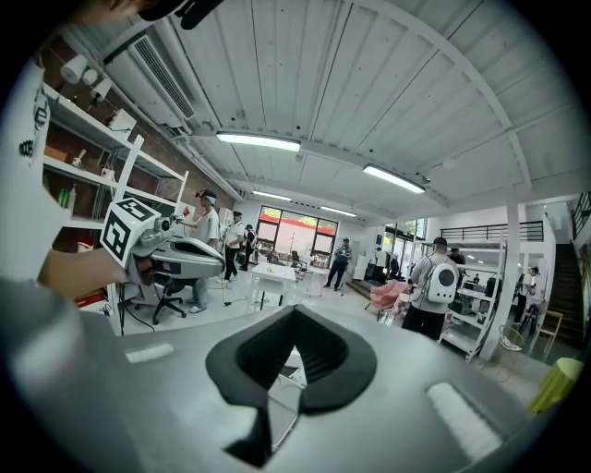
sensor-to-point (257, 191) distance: 13.1 ft
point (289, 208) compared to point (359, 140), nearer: Point (359, 140)
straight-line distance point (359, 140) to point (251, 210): 12.4 ft
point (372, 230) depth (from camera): 14.8 ft
